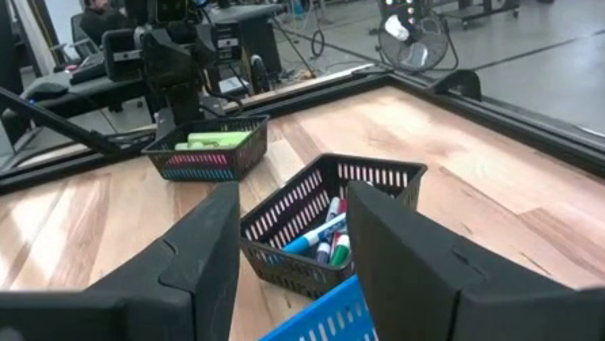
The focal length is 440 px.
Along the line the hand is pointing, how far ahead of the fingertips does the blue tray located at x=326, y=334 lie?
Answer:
100 millimetres.
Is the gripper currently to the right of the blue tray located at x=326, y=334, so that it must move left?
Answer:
No.
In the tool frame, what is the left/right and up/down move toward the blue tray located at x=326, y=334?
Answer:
Right: 33 millimetres; down: 150 millimetres.
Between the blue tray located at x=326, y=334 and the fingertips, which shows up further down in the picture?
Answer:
The blue tray located at x=326, y=334.
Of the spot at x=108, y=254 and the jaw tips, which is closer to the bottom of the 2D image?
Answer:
The spot at x=108, y=254.
